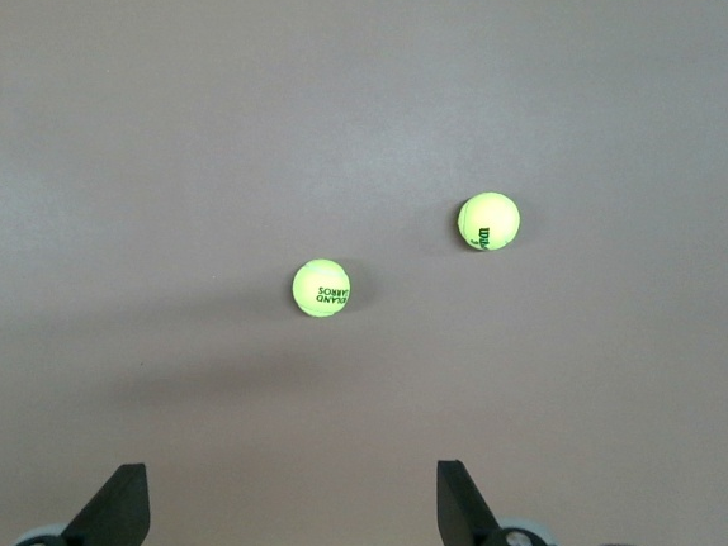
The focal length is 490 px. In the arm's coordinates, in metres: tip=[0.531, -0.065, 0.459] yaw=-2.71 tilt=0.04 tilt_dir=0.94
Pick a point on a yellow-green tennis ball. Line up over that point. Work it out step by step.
Yellow-green tennis ball: at (320, 289)
Where the gripper would land: (325, 295)
Gap right in the image ≈ -0.007 m
Gap up in the image ≈ 0.007 m
Image right, in the arm's axes = (cos(yaw), sin(yaw)) = (cos(-2.71), sin(-2.71)) = (-0.908, -0.418)
Image up, in the arm's axes = (-sin(yaw), cos(yaw)) = (0.418, -0.908)
Move = gap right * image right + gap up * image up = -0.007 * (-0.908, -0.418) + 0.007 * (0.418, -0.908) = (0.009, -0.003) m
Target = tip + move = (0.531, -0.065) + (0.009, -0.003) = (0.540, -0.068) m
Length of the move = sqrt(0.009^2 + (-0.003)^2) = 0.009 m
Lined up to begin with (within 0.02 m)? 0.009 < 0.02, so yes
